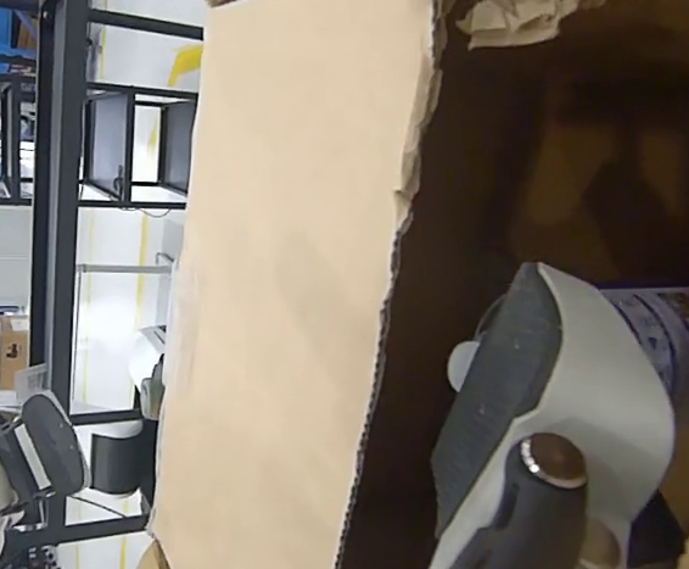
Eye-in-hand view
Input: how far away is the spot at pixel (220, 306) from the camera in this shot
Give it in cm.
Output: 20.4 centimeters
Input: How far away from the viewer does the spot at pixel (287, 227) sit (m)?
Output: 0.168 meters
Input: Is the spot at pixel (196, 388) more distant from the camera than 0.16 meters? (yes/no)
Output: Yes
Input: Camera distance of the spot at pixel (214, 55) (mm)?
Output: 195 millimeters
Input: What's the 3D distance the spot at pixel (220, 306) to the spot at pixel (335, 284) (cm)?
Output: 6.6 centimeters
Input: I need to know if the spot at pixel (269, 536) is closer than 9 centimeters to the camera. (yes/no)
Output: No
